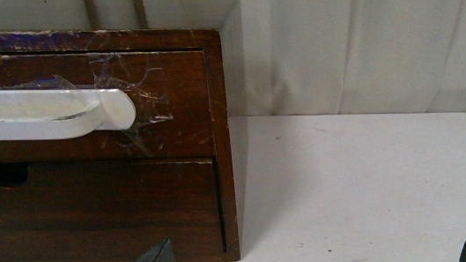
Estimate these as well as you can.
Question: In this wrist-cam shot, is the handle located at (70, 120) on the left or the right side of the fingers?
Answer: Left.

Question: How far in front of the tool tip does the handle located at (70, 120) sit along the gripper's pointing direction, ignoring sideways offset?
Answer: Still 12.7 cm.

